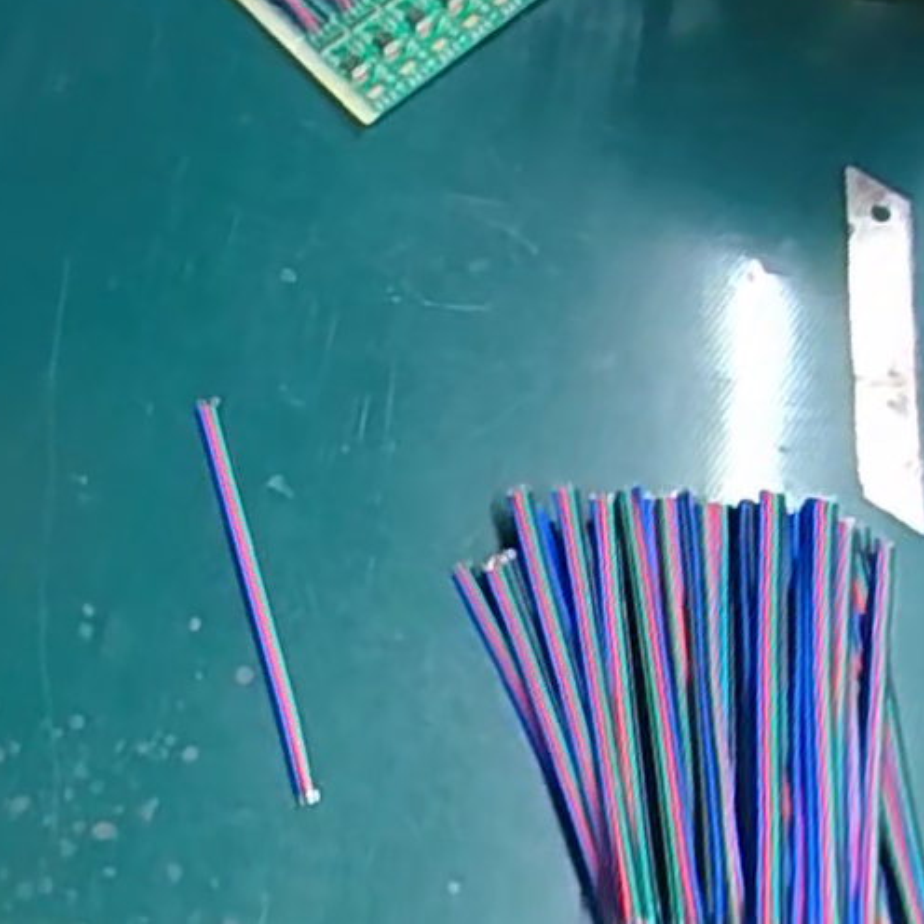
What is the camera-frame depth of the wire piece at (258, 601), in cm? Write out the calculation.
Edges: (203, 399), (310, 807)
Actual span parallel to the image plane: about 10.1 cm
Apparent span = sqrt((310 - 203)^2 + (807 - 399)^2) = 422 px
Focal length: about 1190 px
Depth = focal length * actual span / apparent span = 1190 * 10.1 / 422 = 28.5 cm
